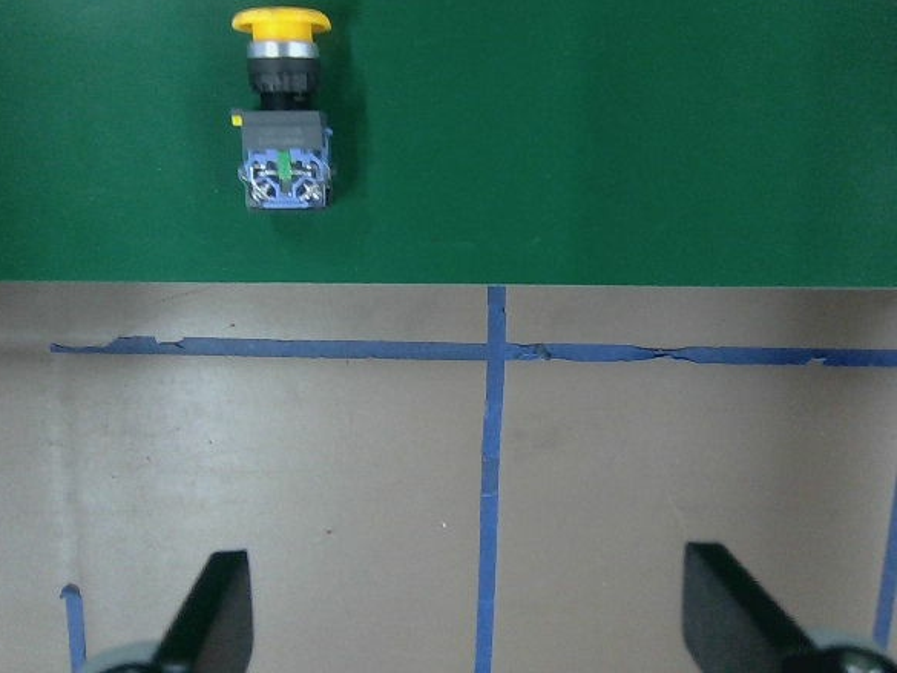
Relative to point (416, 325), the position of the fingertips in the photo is lower.
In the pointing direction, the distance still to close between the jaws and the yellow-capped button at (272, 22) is 14 cm.
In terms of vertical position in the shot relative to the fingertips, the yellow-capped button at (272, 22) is further up.
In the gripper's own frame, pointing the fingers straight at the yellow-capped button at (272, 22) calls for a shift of 7 cm left and 16 cm up.
